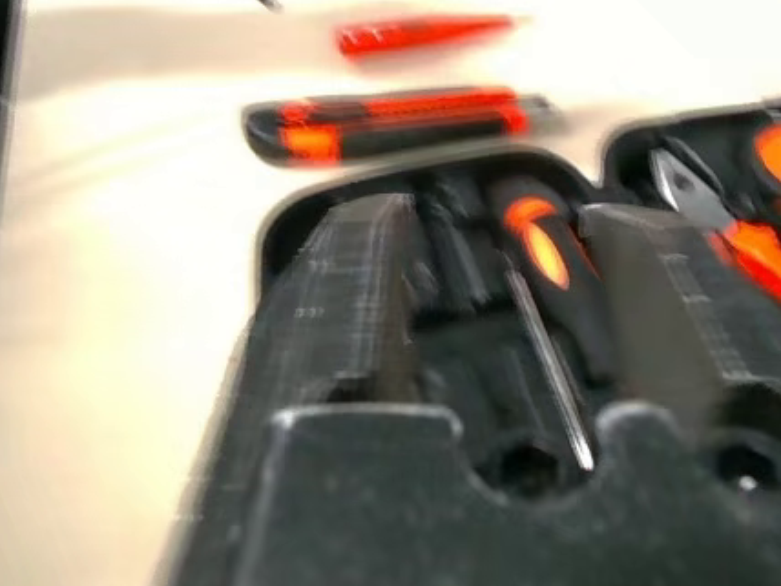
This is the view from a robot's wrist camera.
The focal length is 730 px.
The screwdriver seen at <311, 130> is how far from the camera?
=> about 12.2 inches
